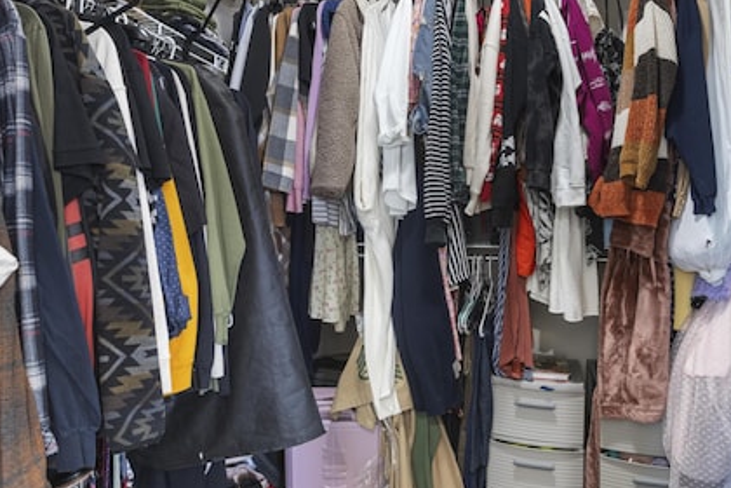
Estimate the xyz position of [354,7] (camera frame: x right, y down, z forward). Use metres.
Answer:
(-0.03, -0.74, 1.78)

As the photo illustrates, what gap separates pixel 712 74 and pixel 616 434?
1.07 metres

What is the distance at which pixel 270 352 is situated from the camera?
118 centimetres

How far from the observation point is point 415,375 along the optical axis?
180cm

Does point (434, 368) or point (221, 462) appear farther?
point (434, 368)

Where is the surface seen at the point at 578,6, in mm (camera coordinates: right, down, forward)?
(614, -684, 1626)

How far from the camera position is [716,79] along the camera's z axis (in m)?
1.51

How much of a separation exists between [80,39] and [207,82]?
368mm

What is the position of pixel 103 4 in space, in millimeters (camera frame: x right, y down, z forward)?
(-596, -545, 1303)

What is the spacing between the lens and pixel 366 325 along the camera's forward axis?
1.80 m

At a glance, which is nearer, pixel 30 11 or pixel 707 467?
pixel 30 11

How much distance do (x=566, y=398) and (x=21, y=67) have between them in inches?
64.9

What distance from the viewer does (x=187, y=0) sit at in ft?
5.10

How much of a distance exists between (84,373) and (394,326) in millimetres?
1108

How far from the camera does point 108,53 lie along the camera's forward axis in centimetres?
102

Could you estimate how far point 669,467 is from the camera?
1.68m

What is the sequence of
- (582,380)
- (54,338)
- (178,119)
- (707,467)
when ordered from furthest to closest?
(582,380), (707,467), (178,119), (54,338)

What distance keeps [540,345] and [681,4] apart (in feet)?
4.10

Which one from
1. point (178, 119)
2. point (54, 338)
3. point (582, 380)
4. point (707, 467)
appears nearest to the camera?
point (54, 338)

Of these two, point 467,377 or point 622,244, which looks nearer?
point 622,244

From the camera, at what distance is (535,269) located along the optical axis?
177cm

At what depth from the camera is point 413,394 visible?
1.81 m

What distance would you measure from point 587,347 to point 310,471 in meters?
1.10
